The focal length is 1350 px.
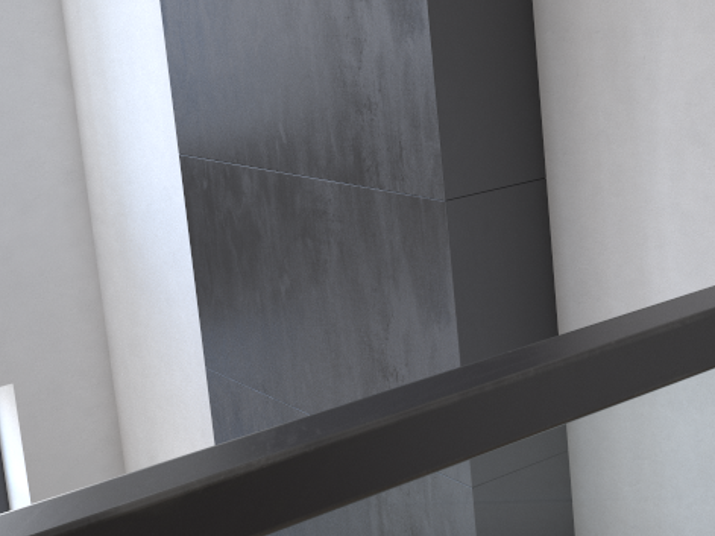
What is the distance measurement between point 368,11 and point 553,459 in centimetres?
246

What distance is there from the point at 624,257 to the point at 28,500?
3.90 m

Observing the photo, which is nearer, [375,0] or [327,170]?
[375,0]

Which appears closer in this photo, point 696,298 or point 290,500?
point 290,500

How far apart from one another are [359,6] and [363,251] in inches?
25.9

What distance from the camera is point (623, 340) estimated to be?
102cm

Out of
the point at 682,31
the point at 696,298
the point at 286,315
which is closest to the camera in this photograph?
the point at 696,298

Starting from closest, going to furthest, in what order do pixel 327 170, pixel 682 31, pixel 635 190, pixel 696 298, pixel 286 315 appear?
pixel 696 298 → pixel 682 31 → pixel 635 190 → pixel 327 170 → pixel 286 315

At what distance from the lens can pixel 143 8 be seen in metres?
5.27

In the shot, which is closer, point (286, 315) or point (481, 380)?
point (481, 380)

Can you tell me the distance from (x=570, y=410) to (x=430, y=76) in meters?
2.26

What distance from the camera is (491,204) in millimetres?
3314

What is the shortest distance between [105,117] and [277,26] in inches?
88.3

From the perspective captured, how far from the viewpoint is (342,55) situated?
3.50 metres

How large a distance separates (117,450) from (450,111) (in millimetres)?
3723

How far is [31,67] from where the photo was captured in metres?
5.97

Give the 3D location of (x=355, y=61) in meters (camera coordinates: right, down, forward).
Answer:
(0.00, -0.53, 3.45)

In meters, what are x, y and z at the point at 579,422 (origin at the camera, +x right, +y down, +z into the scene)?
(0.17, 0.12, 1.03)

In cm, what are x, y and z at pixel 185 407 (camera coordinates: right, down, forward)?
(-70, 57, 573)

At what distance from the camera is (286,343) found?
4.11m

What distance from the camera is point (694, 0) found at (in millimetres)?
2836

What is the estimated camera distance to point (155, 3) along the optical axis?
17.0 feet

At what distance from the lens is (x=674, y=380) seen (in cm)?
105
